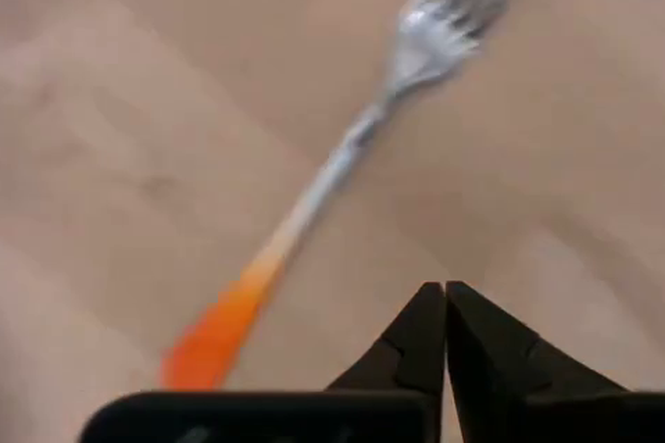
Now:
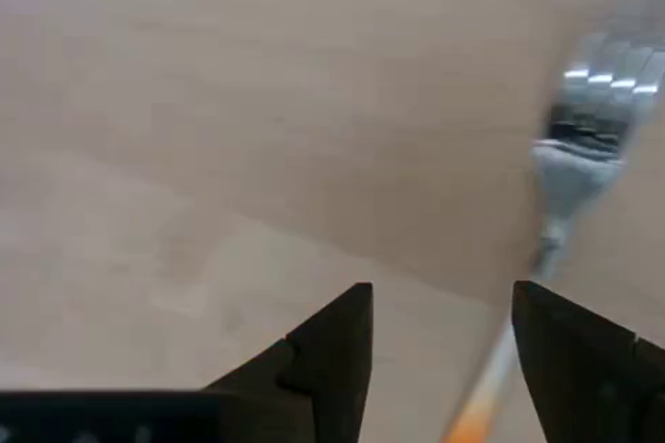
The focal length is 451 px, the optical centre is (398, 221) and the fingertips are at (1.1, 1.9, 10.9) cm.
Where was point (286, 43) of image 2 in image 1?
out of view
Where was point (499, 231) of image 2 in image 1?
[343, 87]
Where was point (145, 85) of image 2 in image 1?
out of view
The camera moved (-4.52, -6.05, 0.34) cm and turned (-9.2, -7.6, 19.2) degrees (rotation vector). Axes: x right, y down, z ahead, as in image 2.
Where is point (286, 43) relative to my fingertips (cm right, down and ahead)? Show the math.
Same point in image 1: out of view, so can't triangulate
Depth ≈ 13.4 cm
Right of the camera = (x - centre x) · depth / focal length = (286 - 398) · 13.4 / 451 = -3.3 cm
Down from the camera = (y - centre y) · depth / focal length = (43 - 221) · 13.4 / 451 = -5.3 cm
From the fingertips = (right, down, depth) - fingertips = (-3.3, -5.3, 13.4) - (1.1, 1.9, 10.9) = (-4.4, -7.2, 2.5) cm
Between the fingers? no
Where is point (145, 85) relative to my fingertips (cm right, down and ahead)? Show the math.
Same point in image 1: out of view, so can't triangulate
Depth ≈ 14.1 cm
Right of the camera = (x - centre x) · depth / focal length = (145 - 398) · 14.1 / 451 = -7.9 cm
Down from the camera = (y - centre y) · depth / focal length = (85 - 221) · 14.1 / 451 = -4.3 cm
From the fingertips = (right, down, depth) - fingertips = (-7.9, -4.3, 14.1) - (1.1, 1.9, 10.9) = (-9.0, -6.2, 3.2) cm
Between the fingers? no
